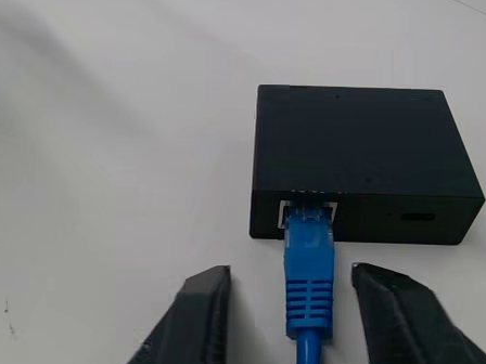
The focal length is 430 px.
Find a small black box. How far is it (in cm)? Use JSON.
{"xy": [379, 154], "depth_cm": 10.3}
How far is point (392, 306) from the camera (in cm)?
7.3
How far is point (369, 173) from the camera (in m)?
0.10
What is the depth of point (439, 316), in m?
0.07
